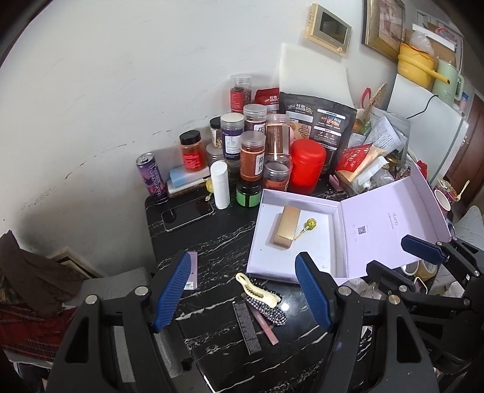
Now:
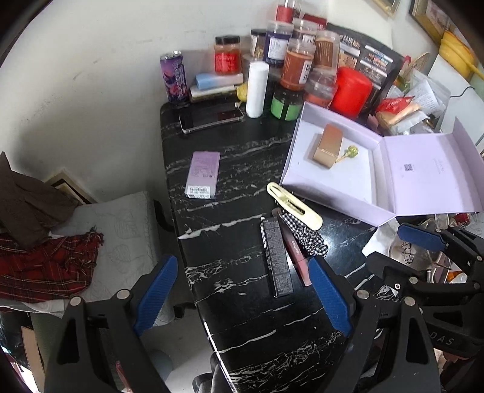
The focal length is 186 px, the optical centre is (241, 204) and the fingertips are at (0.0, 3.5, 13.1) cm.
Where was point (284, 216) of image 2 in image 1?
[248, 300]
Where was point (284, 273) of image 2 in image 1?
[253, 338]
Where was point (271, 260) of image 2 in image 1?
[242, 331]
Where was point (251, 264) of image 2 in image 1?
[230, 334]
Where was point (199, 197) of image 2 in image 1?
[187, 289]
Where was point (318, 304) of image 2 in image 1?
[285, 355]
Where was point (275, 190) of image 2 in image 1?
[241, 279]
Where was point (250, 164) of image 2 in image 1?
[222, 257]
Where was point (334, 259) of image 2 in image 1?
[295, 323]
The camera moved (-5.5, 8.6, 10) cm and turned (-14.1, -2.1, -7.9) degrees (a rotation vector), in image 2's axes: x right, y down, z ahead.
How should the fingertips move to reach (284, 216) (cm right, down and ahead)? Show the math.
In image 1: (248, 300)
Lens distortion: small
Without the rotation = (248, 300) rotated by (14.1, 2.1, 7.9) degrees = (245, 248)
Disparity in x = 245 - 284 = -39 px
Pixels from centre = 245 - 241 = 4 px
Depth = (focal length * move right - pixels from centre * move ahead) / disparity = (186 * (-5.5) - 4 * 10) / (-39) = (-1023 - 40) / (-39) = -1063 / (-39) = 27.3 cm
Right of the camera = (x - centre x) * depth / focal length = (284 - 241) * 27.3 / 186 = 6.3 cm
Down from the camera = (y - centre y) * depth / focal length = (216 - 204) * 27.3 / 186 = 1.8 cm
From the fingertips = (right, down, depth) - fingertips = (6.3, 1.8, 27.3) - (0.0, 3.5, 13.1) = (6.3, -1.7, 14.2) cm
If I closed now, would that point be between the fingertips? no
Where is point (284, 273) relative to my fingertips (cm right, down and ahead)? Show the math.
In image 1: (253, 338)
Lens distortion: too large to triangulate
Estimated depth ≈ 24.0 cm
Right of the camera ≈ 6.0 cm
Down from the camera ≈ 9.5 cm
From the fingertips = (right, down, depth) - fingertips = (6.0, 9.5, 24.0) - (0.0, 3.5, 13.1) = (6.0, 6.0, 10.9) cm
If I closed now, would that point be between the fingertips? no
